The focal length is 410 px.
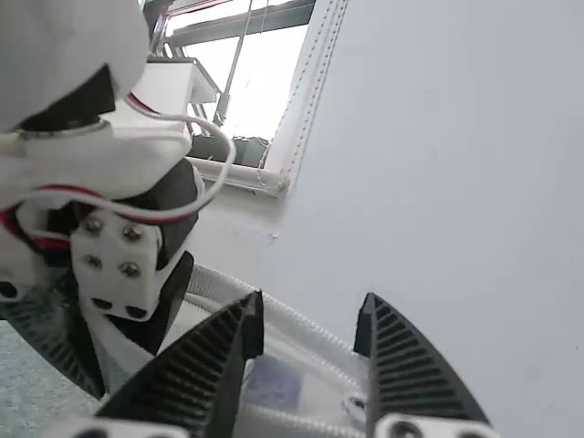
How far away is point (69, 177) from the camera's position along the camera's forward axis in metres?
0.098

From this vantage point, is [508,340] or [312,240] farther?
[312,240]

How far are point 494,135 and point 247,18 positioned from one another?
2.389 ft

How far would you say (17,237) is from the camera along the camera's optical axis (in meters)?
0.103

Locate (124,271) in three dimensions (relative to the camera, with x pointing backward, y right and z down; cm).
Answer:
(-10.5, -4.5, 1.3)

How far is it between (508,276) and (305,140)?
0.300 metres

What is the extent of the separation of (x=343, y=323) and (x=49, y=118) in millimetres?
397

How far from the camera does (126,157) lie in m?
0.106

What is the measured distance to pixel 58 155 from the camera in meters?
0.099

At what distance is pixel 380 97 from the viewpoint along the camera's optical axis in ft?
1.627

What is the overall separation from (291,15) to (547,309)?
0.745 metres

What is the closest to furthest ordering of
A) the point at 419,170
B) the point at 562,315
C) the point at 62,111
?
the point at 62,111 → the point at 562,315 → the point at 419,170

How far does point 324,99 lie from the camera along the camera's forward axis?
0.550 m

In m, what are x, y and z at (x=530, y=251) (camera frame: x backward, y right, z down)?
(-0.359, 0.200, 0.028)

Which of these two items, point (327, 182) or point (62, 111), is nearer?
point (62, 111)

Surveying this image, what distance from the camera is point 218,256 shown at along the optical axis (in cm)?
59.6

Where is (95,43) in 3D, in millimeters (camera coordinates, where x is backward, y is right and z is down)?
(-88, -44, -37)

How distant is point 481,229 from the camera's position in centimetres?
38.7

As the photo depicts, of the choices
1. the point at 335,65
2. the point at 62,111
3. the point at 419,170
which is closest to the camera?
the point at 62,111

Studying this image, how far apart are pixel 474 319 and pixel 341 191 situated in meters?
0.203

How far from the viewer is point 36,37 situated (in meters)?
0.081

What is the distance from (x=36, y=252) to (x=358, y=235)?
382mm

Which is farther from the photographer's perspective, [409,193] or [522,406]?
[409,193]
